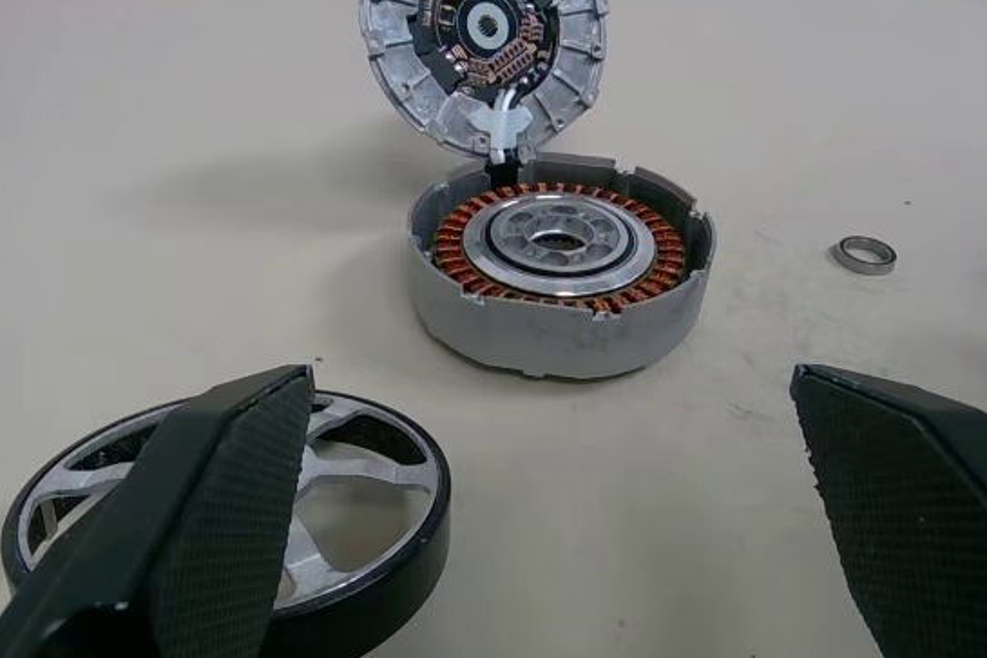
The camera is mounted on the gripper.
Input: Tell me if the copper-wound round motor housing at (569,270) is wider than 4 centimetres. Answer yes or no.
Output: Yes
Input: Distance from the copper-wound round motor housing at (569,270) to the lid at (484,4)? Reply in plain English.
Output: I get 10.6 centimetres.
